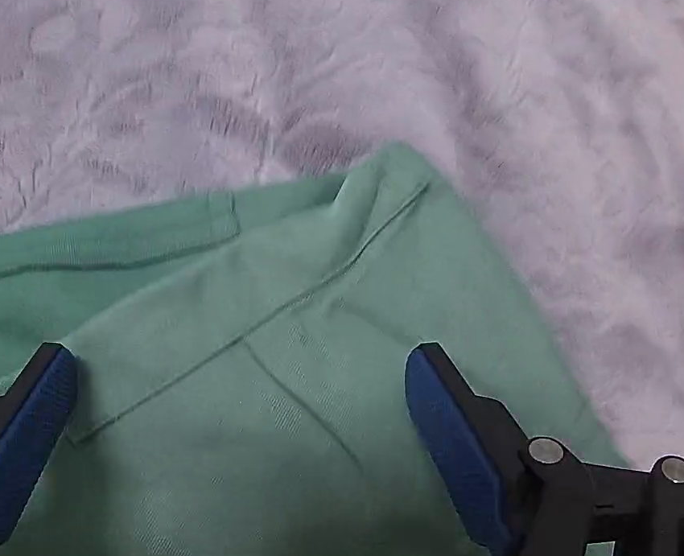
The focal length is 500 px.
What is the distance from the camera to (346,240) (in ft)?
0.501

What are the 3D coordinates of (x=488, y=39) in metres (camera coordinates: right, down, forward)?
(0.073, -0.106, 0.206)

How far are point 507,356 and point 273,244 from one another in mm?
82

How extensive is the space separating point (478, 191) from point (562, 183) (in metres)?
0.039

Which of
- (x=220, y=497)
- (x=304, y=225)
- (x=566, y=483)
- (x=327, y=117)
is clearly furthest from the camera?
(x=327, y=117)

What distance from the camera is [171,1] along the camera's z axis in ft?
0.612

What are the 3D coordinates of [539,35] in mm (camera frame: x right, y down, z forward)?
(104, -113, 212)

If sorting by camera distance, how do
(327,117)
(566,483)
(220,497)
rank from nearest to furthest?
(566,483) < (220,497) < (327,117)

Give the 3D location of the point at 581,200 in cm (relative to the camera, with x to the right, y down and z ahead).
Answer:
(10.0, -2.8, 18.6)

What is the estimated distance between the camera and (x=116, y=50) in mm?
175

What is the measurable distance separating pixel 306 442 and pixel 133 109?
13.5 centimetres

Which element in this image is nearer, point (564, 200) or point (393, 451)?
point (393, 451)

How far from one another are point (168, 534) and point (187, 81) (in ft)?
0.527

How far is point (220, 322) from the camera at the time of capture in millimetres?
137

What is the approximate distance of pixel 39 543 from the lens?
0.343 ft

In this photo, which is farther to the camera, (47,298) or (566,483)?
(47,298)

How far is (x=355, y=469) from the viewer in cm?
13.2

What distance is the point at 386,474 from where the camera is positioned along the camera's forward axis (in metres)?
0.133

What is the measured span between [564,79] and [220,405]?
0.202 metres

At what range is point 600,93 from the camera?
8.14 inches

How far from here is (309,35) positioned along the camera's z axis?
194 mm

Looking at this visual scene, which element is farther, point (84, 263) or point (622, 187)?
point (622, 187)

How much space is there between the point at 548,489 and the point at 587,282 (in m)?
0.123
